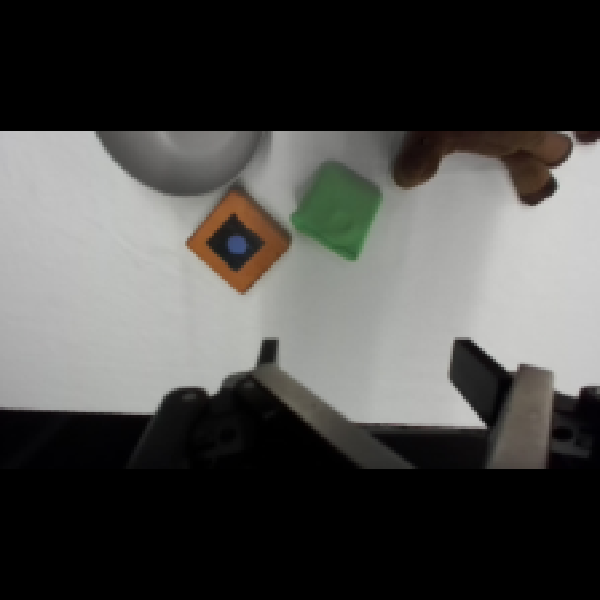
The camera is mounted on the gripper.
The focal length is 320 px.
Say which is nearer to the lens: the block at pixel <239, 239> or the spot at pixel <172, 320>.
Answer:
the block at pixel <239, 239>
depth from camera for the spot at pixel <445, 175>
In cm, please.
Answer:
about 37.9 centimeters
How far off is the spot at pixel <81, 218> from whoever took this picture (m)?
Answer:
about 0.410 meters
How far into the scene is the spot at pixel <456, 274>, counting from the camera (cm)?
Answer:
about 42.0 centimeters
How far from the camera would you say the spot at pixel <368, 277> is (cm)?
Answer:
about 42.6 centimeters
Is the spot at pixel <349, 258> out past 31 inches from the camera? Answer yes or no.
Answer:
no
